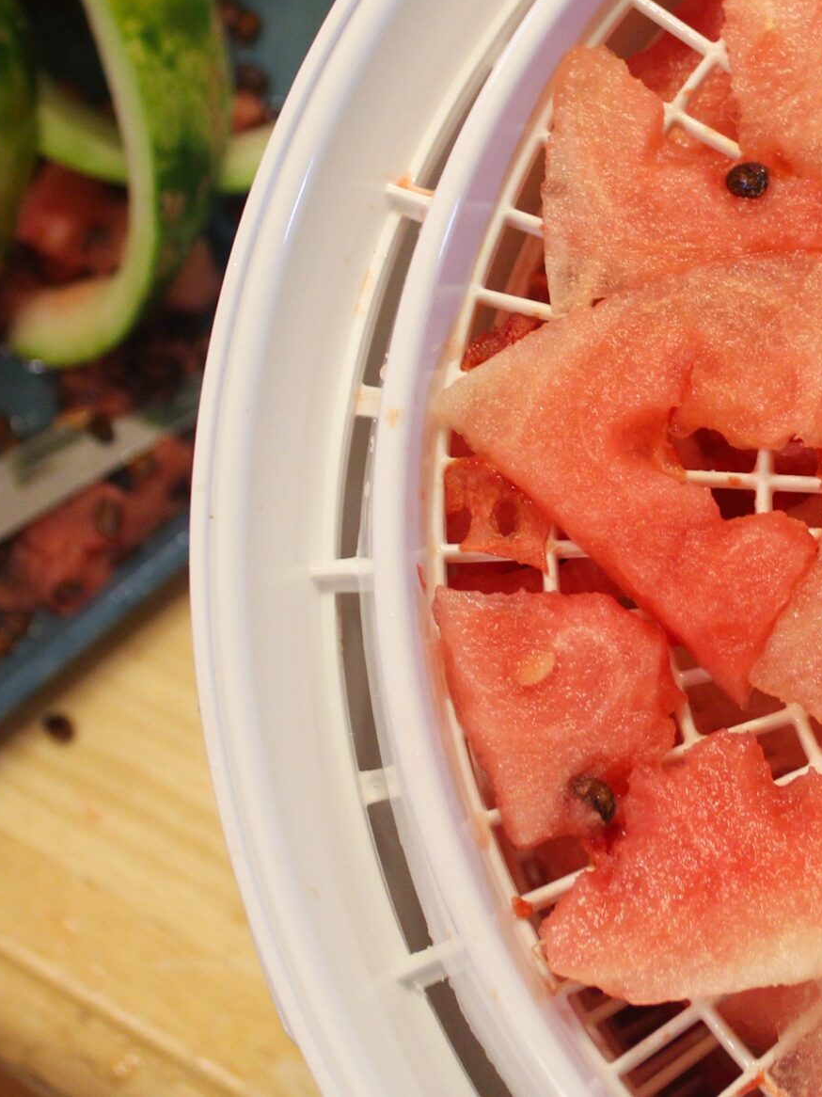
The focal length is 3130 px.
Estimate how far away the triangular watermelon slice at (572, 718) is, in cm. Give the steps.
Edge pixels: (536, 593), (536, 846)
True size ≈ 3.5 cm
Apparent size = 846 − 593 = 253 px
Distance from the camera = focal length × true size / apparent size = 3130 × 3.5 / 253 = 43.3 cm
